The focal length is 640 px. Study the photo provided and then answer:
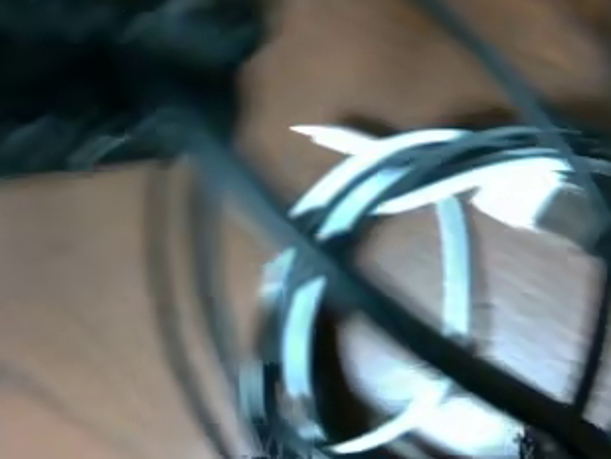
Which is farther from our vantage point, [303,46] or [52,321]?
[52,321]

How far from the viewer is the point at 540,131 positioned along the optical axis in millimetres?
148

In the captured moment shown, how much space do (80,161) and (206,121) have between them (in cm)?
1.3

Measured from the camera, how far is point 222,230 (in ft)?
0.707

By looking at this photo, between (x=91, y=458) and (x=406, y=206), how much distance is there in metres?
0.158

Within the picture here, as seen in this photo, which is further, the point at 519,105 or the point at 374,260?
the point at 374,260

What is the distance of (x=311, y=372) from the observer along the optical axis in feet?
0.625

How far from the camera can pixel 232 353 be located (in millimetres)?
211

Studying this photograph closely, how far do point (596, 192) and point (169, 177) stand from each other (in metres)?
0.145

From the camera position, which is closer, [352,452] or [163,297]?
[352,452]

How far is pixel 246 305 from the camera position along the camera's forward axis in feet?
0.685

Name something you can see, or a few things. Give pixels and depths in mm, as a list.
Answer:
- coil (461, 270): 168 mm

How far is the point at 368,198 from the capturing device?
0.576 ft

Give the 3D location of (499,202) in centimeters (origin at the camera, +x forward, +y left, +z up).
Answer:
(16.0, -5.0, 0.7)

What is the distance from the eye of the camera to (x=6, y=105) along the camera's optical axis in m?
0.062

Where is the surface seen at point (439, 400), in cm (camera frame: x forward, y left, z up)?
(17.0, -3.7, -4.7)

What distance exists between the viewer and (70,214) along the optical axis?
25.7 cm
